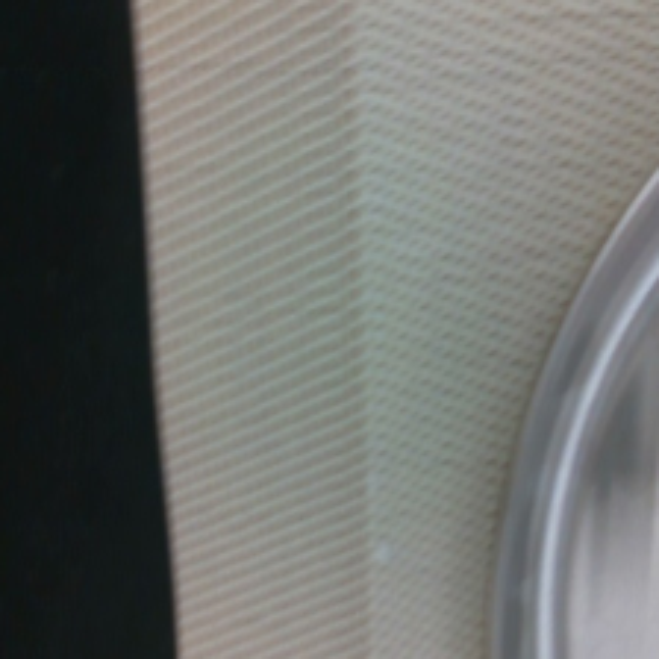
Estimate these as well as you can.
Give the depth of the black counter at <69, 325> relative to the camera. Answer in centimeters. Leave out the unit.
15.5
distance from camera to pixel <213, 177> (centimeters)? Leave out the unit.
14.8
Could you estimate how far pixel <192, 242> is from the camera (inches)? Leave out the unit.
5.9
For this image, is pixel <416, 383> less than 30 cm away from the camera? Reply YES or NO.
YES
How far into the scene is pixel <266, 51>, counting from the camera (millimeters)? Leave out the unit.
144
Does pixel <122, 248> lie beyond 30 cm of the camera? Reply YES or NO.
NO
